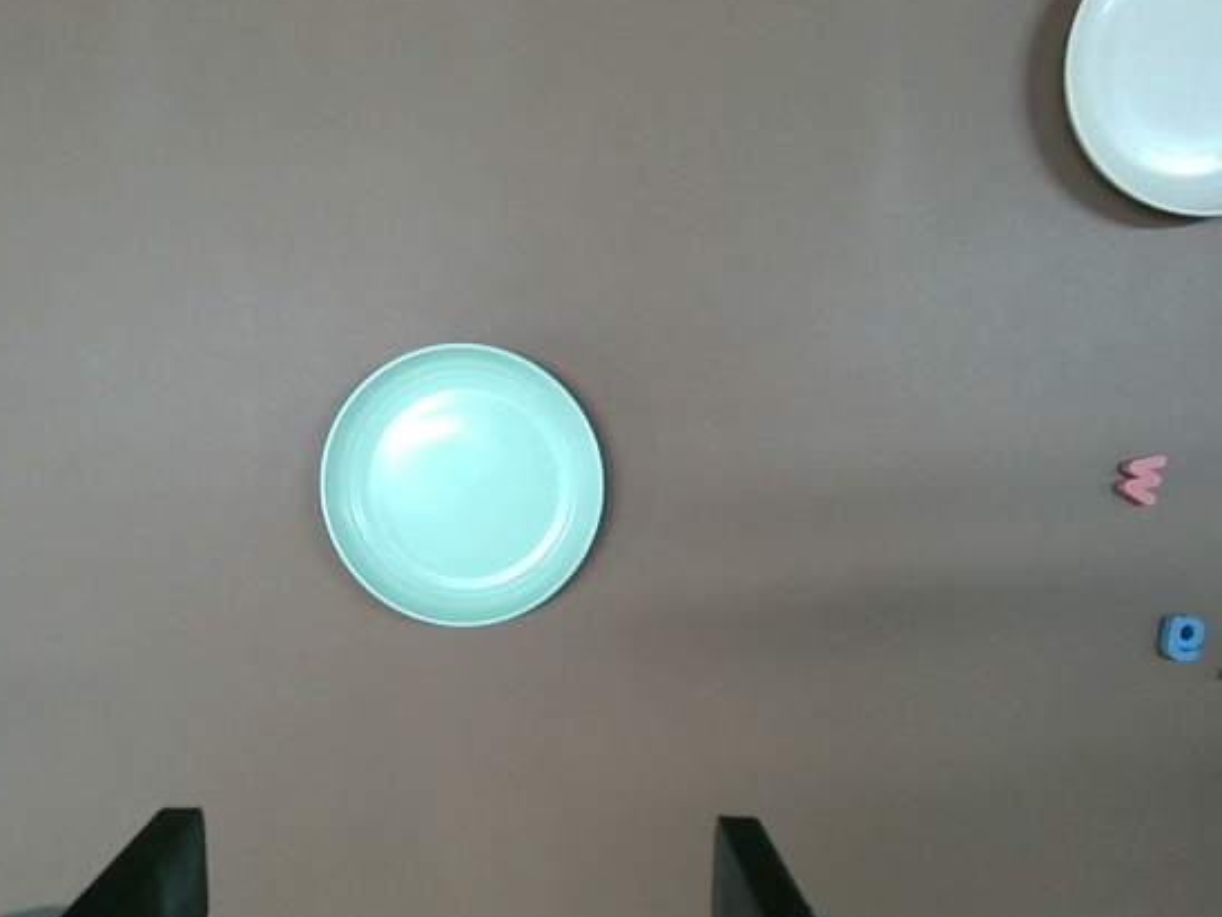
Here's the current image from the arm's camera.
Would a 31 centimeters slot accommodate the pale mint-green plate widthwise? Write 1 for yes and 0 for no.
1
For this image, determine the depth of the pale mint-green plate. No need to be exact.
~63 centimeters
